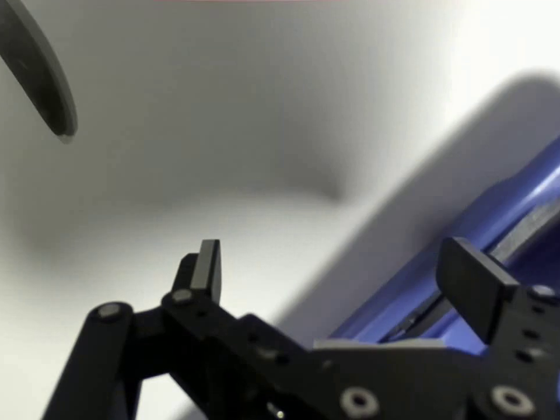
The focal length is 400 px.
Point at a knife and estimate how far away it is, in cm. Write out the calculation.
Location: (28, 66)
Edges: (13, 73), (51, 47)
Size in pixels = √((51 − 13)² + (73 − 47)²) = 46 px
Actual size ≈ 2.5 cm
Depth = focal length × actual size / size in pixels = 400 × 2.5 / 46 = 21.7 cm
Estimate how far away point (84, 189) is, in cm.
22.9
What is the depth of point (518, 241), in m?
0.209
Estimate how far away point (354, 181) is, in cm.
21.5
